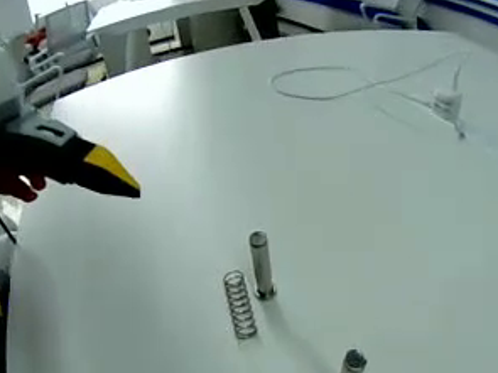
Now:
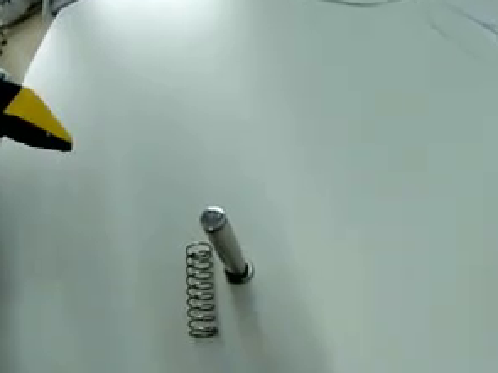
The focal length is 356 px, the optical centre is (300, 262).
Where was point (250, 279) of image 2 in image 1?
[274, 296]
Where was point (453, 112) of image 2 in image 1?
[404, 172]
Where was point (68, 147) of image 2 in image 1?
[137, 194]
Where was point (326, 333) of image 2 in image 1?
[340, 327]
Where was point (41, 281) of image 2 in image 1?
[83, 316]
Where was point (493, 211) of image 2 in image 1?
[445, 235]
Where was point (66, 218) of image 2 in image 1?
[103, 266]
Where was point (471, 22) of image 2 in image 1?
[411, 103]
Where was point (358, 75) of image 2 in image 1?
[329, 153]
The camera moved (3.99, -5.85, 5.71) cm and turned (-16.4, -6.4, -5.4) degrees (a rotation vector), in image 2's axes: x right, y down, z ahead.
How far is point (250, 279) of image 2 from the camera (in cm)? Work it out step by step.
Same point in image 1: (274, 296)
Lens distortion: small
Corrected for the turn = (274, 296) rotated by (16.4, 6.4, 5.4) degrees = (316, 192)
Shift in y = 192 - 279 = -87 px
Pixels from centre = 192 - 262 = -70 px
Depth = (focal length * move down - pixels from centre * move ahead) / shift = (356 * (-5.85) - (-70) * 5.71) / (-87) = (-2082.6 - (-399.7)) / (-87) = -1682.9 / (-87) = 19.3 cm
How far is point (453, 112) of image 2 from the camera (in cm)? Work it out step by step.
Same point in image 1: (404, 172)
Lens distortion: too large to triangulate
Estimated depth ≈ 25.1 cm
